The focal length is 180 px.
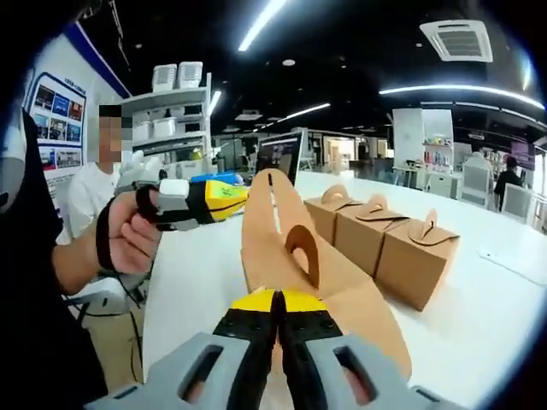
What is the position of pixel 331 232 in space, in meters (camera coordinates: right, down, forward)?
(0.094, 0.047, 0.306)

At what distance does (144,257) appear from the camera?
16.2 cm

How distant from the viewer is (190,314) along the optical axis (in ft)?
0.599

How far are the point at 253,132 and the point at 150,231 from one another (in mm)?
5740

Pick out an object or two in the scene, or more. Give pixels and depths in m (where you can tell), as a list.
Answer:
- white table (197,273): 0.271 m
- brown paper box (282,243)
- monitor (282,154): 0.705 m

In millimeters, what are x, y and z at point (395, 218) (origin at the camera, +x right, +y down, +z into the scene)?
(182, 18, 236)

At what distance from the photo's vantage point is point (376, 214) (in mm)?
250

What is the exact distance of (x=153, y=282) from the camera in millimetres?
234

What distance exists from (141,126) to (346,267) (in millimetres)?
2357

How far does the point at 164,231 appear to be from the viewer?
0.637ft

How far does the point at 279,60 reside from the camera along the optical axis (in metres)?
2.395

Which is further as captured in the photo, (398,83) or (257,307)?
(398,83)

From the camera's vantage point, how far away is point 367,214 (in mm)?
257

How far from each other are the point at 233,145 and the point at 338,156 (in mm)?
3236

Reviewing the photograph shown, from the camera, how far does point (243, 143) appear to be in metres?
5.315

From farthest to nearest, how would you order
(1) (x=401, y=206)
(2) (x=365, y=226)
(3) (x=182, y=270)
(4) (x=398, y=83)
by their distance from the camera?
(4) (x=398, y=83) > (1) (x=401, y=206) > (3) (x=182, y=270) > (2) (x=365, y=226)

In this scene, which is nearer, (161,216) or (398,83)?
(161,216)

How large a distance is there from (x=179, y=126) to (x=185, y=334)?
12.042 feet
